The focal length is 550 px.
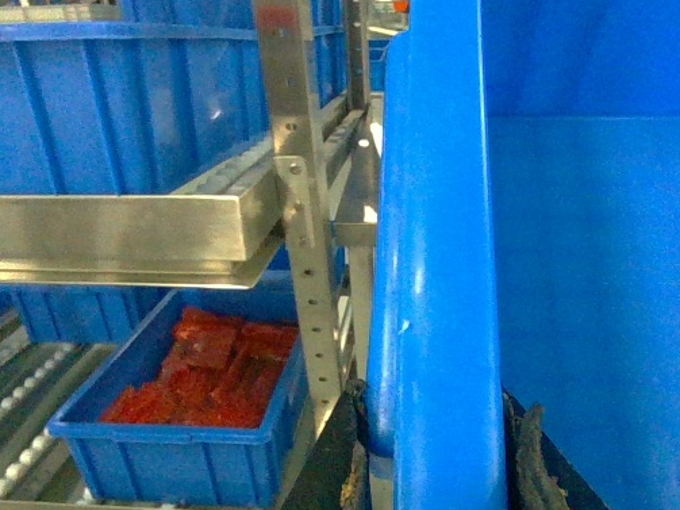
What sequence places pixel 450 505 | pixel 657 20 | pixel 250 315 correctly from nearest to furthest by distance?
pixel 450 505 → pixel 657 20 → pixel 250 315

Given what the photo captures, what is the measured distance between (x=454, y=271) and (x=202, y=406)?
0.949 metres

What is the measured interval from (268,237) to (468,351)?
601mm

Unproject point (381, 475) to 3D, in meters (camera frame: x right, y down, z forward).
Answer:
(0.007, 0.037, 0.088)

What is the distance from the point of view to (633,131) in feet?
0.894

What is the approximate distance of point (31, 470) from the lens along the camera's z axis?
3.150 feet

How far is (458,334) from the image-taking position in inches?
3.10

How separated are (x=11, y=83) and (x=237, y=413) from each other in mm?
609

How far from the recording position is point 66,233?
0.573 meters

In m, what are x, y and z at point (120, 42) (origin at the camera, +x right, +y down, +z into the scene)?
(-0.196, -0.191, 0.516)

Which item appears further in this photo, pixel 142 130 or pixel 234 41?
pixel 234 41

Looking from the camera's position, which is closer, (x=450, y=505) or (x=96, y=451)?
(x=450, y=505)

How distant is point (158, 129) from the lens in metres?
0.567

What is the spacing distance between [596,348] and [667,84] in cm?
13.5

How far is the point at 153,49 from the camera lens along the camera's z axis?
55.5cm

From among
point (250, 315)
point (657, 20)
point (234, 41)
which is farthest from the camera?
point (250, 315)

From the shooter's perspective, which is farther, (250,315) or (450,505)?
(250,315)

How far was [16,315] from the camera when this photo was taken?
1435mm

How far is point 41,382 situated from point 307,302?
77.9cm

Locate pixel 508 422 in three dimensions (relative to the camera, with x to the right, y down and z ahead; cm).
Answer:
(2.5, 2.5, 7.9)

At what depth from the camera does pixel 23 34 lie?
0.502 metres

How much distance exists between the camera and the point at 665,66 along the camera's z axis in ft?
0.814

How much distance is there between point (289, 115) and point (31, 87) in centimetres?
24.3
